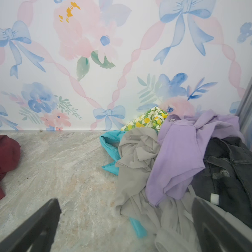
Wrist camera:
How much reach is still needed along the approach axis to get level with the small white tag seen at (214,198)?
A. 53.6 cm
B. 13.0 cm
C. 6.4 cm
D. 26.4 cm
B.
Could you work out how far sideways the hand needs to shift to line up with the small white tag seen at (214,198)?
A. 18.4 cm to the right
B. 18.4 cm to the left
A.
